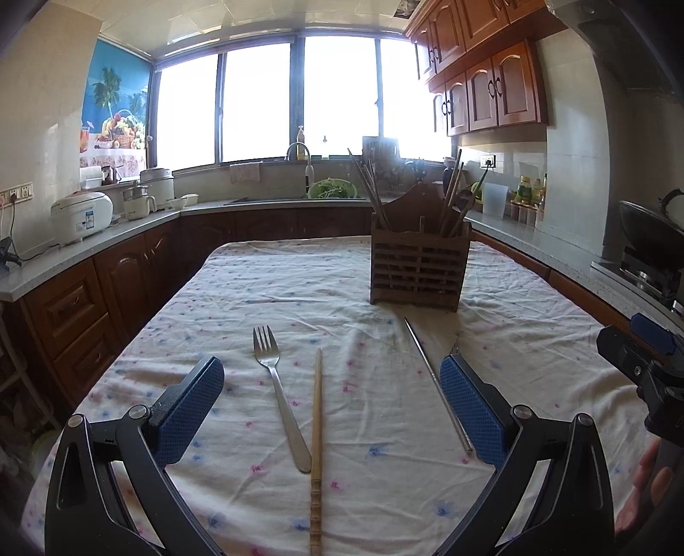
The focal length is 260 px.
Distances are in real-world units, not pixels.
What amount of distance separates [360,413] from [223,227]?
4.489 ft

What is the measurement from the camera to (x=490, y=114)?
0.963 m

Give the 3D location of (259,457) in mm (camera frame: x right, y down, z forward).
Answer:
(-53, 136, 165)

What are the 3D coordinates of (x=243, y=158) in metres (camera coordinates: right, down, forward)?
(-0.697, -0.993, 1.912)

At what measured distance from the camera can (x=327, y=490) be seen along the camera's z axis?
141 mm

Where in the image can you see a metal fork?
(278, 385)

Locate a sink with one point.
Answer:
(274,199)

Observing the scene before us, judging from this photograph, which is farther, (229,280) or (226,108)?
(226,108)

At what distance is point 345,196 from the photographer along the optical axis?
1.528 m

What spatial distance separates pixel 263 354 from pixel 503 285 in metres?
0.472

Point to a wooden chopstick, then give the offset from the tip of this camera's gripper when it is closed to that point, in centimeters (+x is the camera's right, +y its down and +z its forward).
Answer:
(316, 445), offset (-0.9, 9.4, 4.7)

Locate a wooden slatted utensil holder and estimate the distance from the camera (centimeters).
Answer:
(420, 267), 36.9 centimeters

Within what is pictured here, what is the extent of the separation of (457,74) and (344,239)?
1.471 m

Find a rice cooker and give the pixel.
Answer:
(81, 216)

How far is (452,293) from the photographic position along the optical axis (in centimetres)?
37.0

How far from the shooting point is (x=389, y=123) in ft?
5.956

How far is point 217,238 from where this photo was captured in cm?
138.7

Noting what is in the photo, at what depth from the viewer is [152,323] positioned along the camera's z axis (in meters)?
0.332

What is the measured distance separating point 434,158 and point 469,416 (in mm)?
2258

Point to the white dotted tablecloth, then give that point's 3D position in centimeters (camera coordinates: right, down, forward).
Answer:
(325,291), at (-0.6, 1.8, 44.4)

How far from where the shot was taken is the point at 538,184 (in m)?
0.966

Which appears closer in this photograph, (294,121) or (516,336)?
(516,336)

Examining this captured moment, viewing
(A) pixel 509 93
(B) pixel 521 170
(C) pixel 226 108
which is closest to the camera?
(A) pixel 509 93
